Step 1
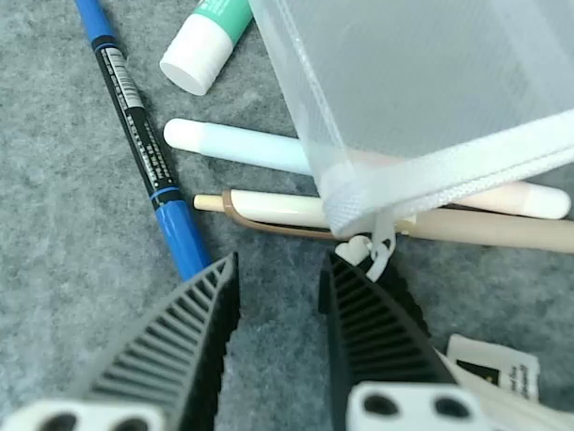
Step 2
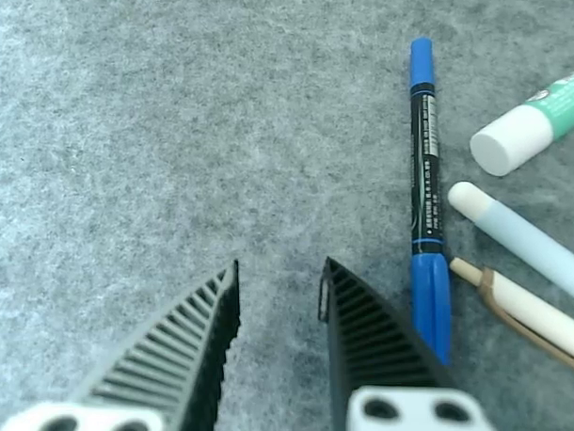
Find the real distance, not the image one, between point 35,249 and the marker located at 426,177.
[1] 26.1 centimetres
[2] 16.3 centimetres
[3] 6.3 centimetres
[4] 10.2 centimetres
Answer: [2]
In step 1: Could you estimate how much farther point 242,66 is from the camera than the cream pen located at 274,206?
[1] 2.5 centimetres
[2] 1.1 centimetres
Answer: [1]
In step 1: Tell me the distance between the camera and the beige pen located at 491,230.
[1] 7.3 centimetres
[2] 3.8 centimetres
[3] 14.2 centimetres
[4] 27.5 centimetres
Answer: [3]
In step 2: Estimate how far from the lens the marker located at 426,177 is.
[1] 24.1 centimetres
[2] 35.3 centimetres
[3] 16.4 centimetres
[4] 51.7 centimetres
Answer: [3]
